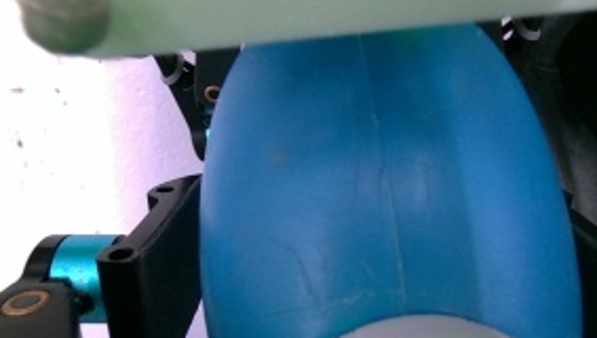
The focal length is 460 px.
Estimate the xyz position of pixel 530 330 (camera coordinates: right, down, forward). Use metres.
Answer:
(0.033, 0.023, 0.062)

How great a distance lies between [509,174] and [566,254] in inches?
0.64

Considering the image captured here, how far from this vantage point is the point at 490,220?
6.4 centimetres

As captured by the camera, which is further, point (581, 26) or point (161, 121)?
point (581, 26)

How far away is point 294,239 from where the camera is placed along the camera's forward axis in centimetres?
6.4

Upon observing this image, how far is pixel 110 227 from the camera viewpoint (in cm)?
29.1

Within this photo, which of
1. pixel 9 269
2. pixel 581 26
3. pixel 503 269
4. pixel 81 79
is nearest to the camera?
pixel 503 269

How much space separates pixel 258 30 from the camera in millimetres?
43

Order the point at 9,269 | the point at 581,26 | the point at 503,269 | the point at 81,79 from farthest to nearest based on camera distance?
the point at 581,26
the point at 9,269
the point at 81,79
the point at 503,269

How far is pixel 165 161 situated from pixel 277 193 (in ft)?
0.742

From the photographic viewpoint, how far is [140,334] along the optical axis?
0.258 feet

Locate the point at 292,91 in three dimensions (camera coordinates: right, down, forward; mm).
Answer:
(-1, -12, 72)

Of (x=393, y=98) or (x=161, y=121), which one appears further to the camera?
(x=161, y=121)

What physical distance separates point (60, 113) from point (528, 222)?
27.4cm

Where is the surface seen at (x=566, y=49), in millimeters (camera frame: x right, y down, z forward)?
(213, -94, 361)

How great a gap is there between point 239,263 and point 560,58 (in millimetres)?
385

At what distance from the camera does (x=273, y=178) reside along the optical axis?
0.222 feet

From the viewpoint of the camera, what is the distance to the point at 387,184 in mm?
65

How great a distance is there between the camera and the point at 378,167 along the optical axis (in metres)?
0.066

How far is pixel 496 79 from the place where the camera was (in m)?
0.072

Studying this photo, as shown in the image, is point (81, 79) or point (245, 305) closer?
point (245, 305)

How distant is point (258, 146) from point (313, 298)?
24 mm

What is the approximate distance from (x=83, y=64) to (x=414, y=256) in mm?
257
